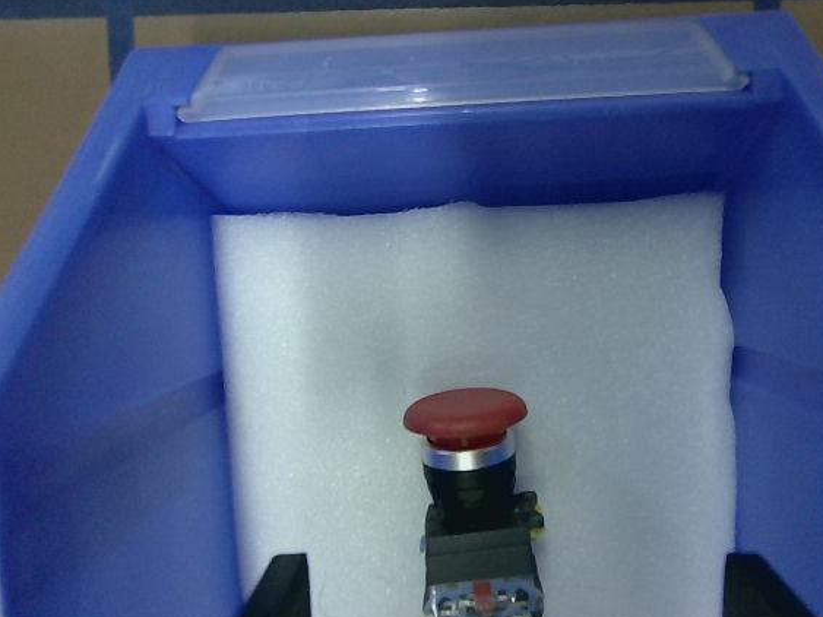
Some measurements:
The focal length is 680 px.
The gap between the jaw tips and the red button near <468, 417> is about 2 inches.
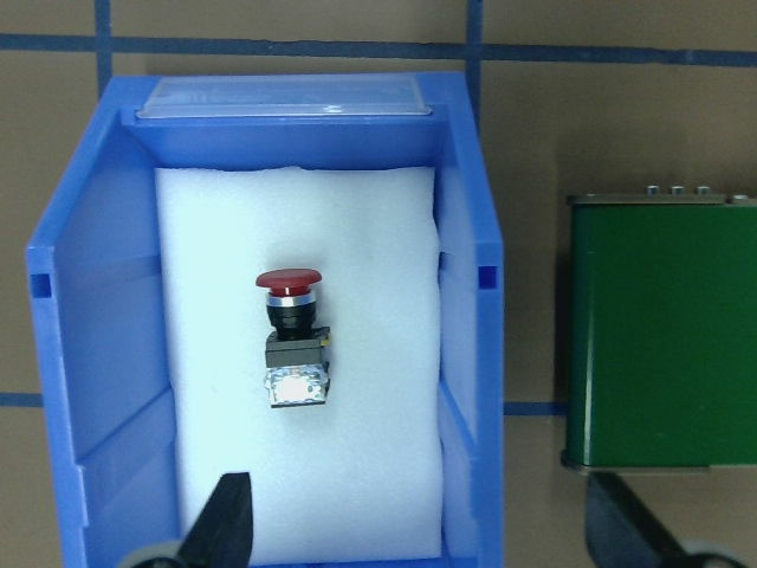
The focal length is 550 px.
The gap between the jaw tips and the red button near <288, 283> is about 7 inches.
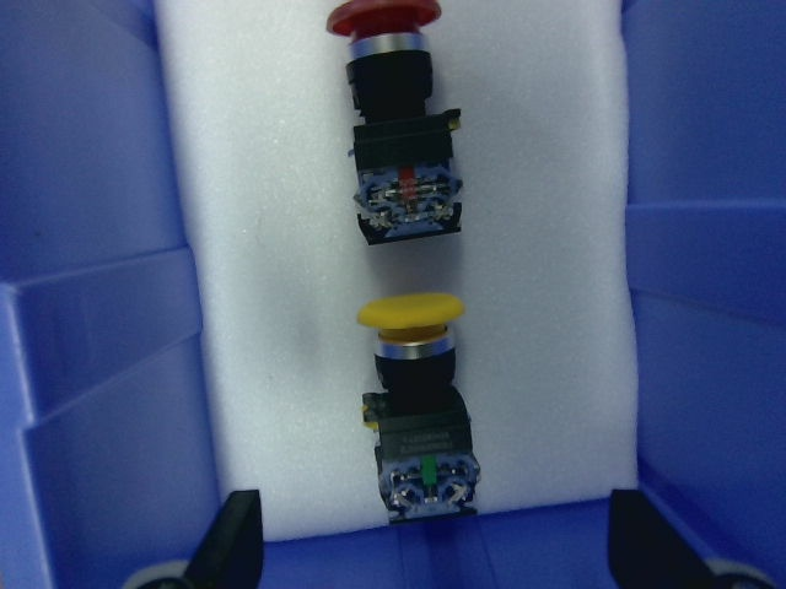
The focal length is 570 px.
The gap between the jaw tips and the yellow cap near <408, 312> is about 2 inches.
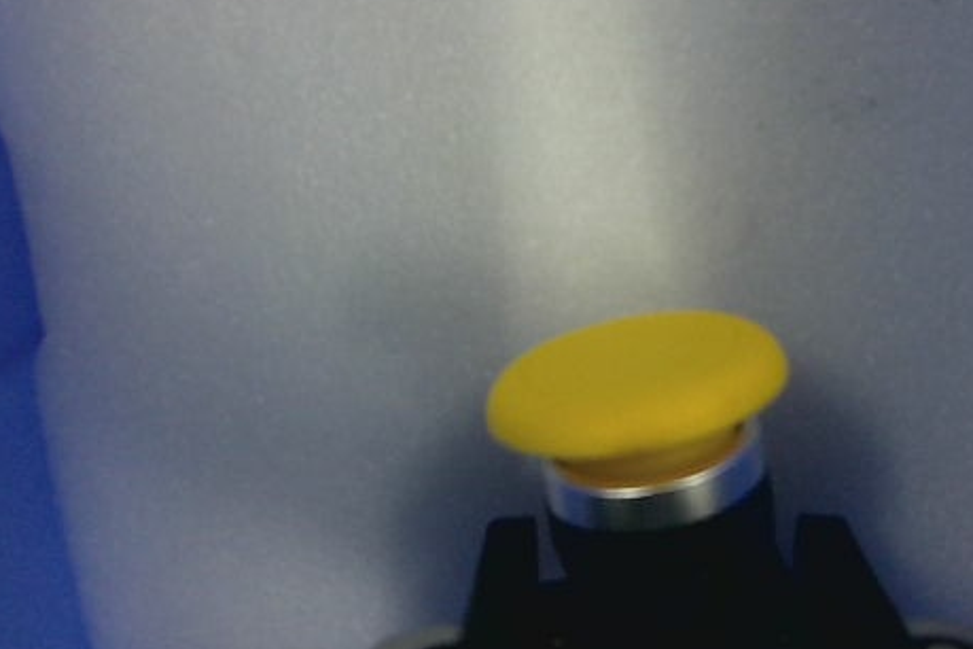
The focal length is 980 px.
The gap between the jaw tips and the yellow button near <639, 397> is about 2 inches.
